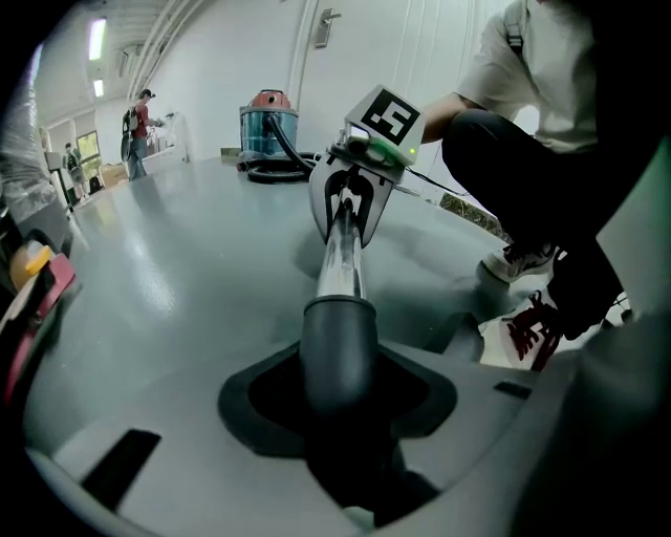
> Camera-to-spot at pixel (381, 283) range?
(A) 0.14 metres (B) 0.08 metres (C) 0.25 metres
(C) 0.25 metres
> So which is further, the single floor nozzle seen at (339, 352) or the spot at pixel (448, 174)?
(A) the single floor nozzle seen at (339, 352) (B) the spot at pixel (448, 174)
(B) the spot at pixel (448, 174)
> So is the spot at pixel (250, 278) further from the camera than 0.42 metres, would you say?
(A) No (B) Yes
(A) No
> Which one is closer up, the spot at pixel (231, 140) or the spot at pixel (391, 270)?
(A) the spot at pixel (231, 140) (B) the spot at pixel (391, 270)
(B) the spot at pixel (391, 270)
> Measured from the camera, is the spot at pixel (425, 193) farther than the spot at pixel (199, 300)?
(A) No (B) Yes
(B) Yes
> Please estimate how far the single floor nozzle seen at (339, 352) lies from the spot at pixel (381, 283).
(A) 0.20 metres (B) 0.35 metres (C) 0.64 metres
(A) 0.20 metres
